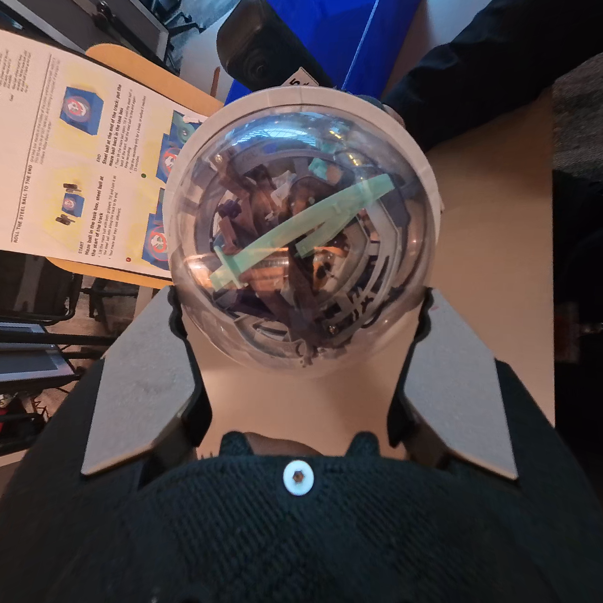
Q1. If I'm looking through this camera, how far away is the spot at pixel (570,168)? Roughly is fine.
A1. 84 centimeters

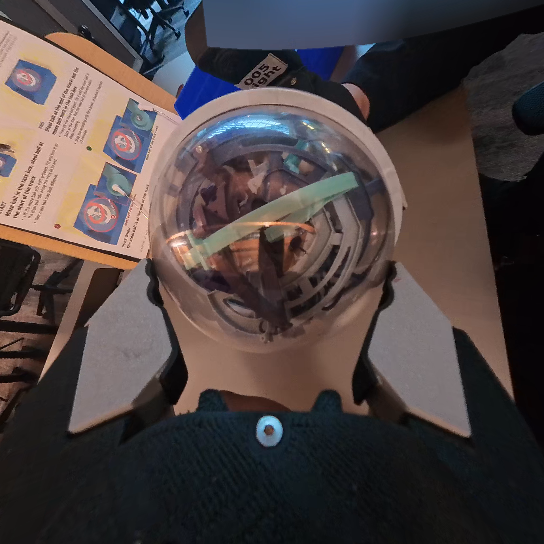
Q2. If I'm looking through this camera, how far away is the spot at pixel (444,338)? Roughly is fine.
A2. 8 centimeters

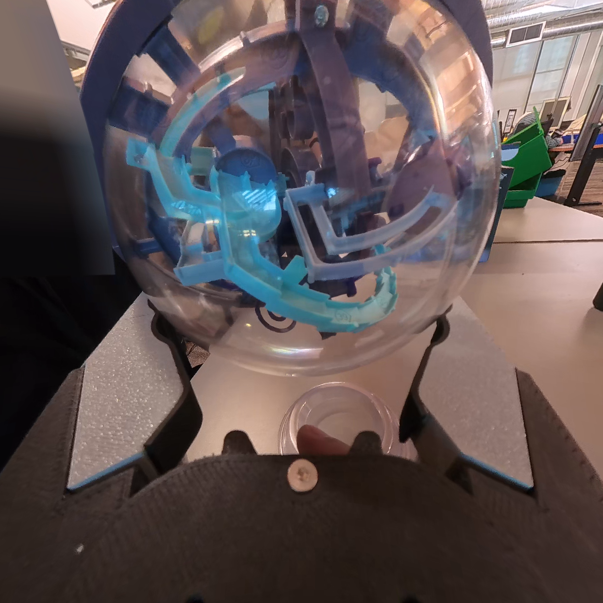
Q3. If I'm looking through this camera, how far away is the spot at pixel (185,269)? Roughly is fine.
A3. 8 centimeters

